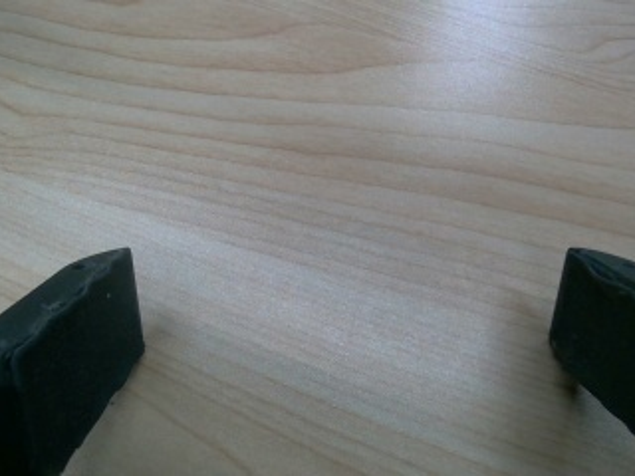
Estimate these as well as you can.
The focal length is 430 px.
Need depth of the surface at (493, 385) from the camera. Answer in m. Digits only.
0.093
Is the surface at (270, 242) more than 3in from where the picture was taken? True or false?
true
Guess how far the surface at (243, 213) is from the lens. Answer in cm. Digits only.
11.1
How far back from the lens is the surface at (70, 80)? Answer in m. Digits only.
0.131
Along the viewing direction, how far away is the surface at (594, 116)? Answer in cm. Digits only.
12.9
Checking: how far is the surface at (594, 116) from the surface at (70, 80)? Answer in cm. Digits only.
15.9
